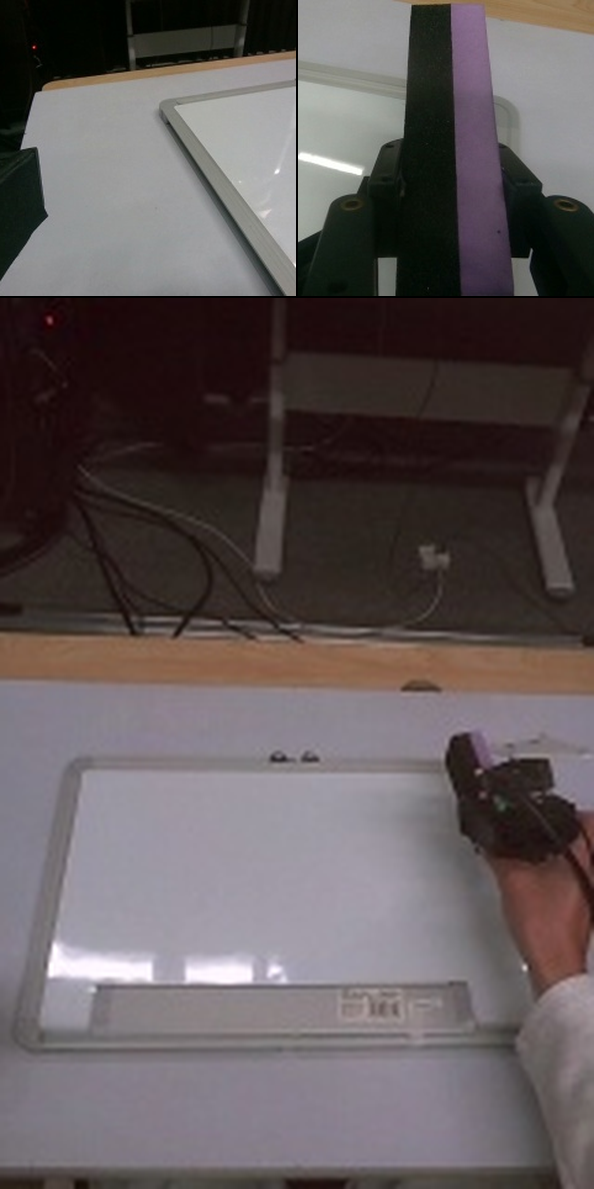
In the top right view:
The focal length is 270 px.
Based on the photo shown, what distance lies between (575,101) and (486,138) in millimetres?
166

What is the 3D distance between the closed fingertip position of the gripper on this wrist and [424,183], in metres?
0.034

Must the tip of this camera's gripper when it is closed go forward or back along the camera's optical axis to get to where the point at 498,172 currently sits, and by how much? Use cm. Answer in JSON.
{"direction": "back", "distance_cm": 3.0}

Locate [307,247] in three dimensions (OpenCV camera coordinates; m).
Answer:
(-0.035, 0.025, 0.063)

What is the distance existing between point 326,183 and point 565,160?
0.159m

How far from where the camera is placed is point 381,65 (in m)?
0.215

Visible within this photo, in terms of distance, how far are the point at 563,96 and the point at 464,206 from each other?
18.1 cm

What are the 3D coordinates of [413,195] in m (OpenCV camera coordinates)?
(-0.010, 0.014, 0.077)

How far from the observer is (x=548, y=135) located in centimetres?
20.4

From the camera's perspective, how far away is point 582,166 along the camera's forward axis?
7.68 inches

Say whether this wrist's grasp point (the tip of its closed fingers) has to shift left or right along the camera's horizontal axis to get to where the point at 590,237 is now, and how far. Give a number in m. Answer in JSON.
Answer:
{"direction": "right", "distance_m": 0.035}

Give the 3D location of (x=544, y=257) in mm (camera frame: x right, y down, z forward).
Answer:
(23, 26, 66)

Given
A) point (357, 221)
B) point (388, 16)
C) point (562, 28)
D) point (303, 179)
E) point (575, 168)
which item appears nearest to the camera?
point (357, 221)

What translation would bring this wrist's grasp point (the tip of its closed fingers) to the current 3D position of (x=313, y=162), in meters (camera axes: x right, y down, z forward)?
(-0.078, 0.002, 0.046)

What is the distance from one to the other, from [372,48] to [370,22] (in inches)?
1.39

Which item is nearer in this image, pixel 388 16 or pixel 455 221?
pixel 455 221

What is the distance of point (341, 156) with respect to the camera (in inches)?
6.43

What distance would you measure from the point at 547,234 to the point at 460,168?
0.029 metres

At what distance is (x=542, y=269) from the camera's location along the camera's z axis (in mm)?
67

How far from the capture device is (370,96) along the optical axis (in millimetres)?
187

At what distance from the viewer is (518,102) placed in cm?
21.5

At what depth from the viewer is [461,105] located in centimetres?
9.1

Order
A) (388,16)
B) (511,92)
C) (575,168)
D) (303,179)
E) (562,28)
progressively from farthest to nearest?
(562,28) > (388,16) > (511,92) > (575,168) > (303,179)

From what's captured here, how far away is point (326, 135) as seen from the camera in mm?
168

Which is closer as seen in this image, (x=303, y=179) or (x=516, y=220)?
(x=516, y=220)

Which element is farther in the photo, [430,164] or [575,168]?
[575,168]
